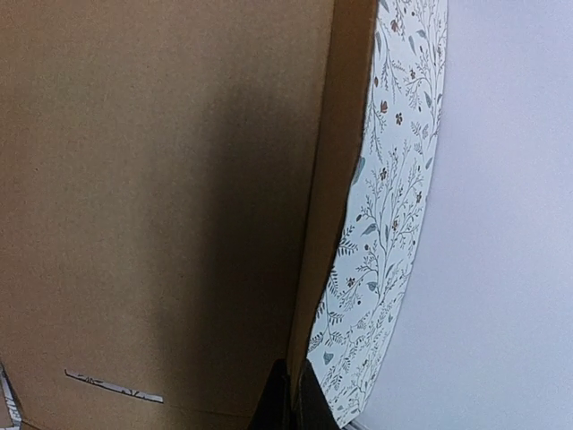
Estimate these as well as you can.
I want to know how far the point at (x=382, y=357) is from the camera.
around 54.3 centimeters
Depth estimate for the point at (x=395, y=274), please.
around 45.8 centimeters
Who's farther from the camera here, the point at (x=543, y=108) or the point at (x=436, y=184)?
the point at (x=436, y=184)
From the camera, how far is the point at (x=400, y=271)?
around 46.8 centimeters
